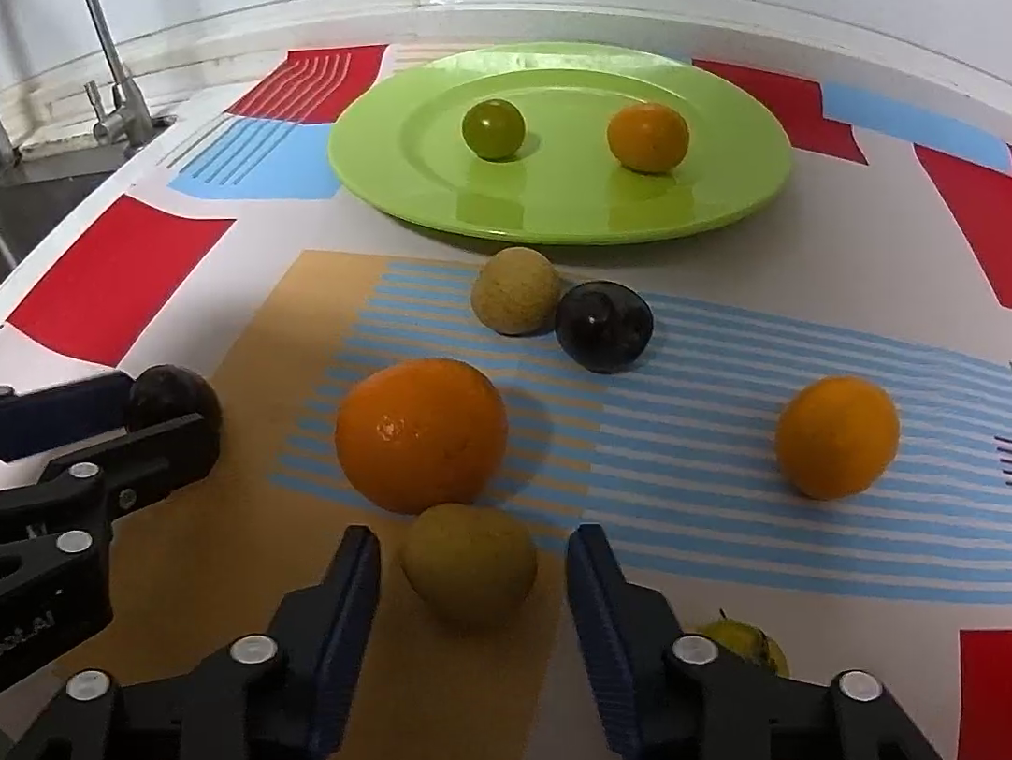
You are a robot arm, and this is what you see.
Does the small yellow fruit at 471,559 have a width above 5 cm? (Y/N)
N

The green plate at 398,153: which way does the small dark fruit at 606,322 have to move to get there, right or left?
Left

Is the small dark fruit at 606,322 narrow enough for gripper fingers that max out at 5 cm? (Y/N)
Y

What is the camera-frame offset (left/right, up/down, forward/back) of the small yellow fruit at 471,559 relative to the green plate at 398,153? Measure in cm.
Right 3.3 cm / down 13.8 cm / back 13.6 cm

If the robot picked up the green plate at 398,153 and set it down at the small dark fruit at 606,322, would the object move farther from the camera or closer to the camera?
Closer

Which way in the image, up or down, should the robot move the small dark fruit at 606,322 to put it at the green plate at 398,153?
Up

